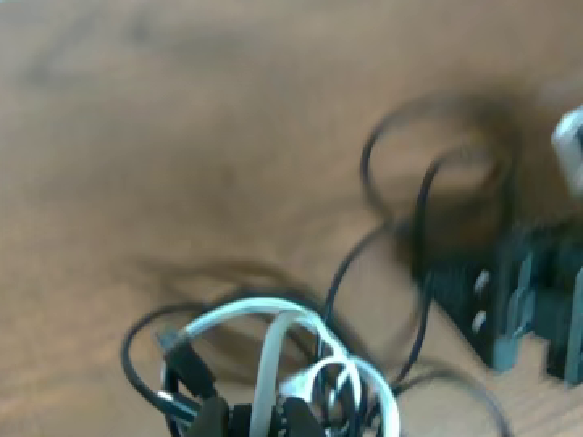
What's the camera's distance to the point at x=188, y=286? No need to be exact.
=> Around 36 centimetres.
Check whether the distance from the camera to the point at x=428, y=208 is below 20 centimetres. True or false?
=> False
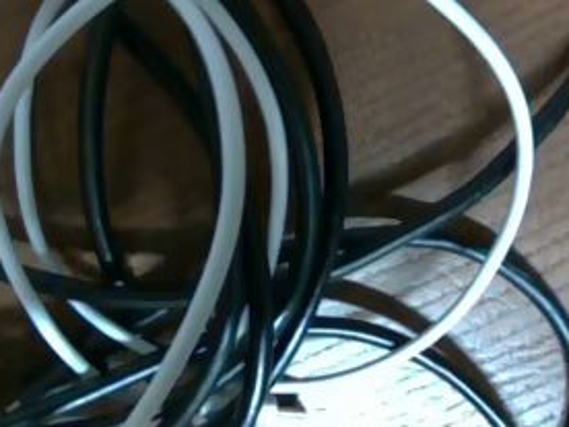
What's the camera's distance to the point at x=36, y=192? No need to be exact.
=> Around 14 centimetres.
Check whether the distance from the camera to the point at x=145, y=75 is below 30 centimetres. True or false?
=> True
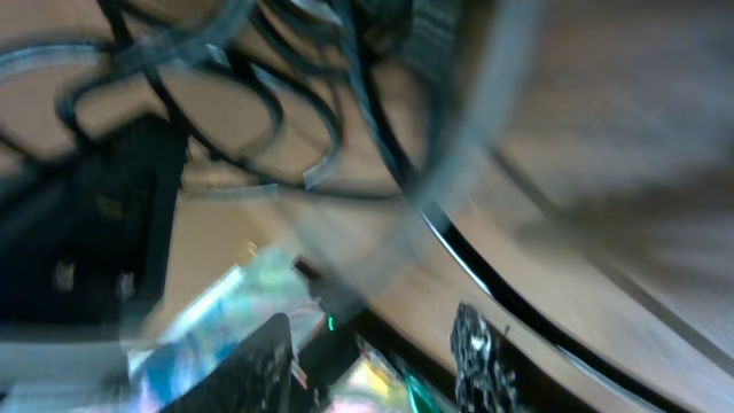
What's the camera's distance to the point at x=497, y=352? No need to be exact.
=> Around 7 centimetres.
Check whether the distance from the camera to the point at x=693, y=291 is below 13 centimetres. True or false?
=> True
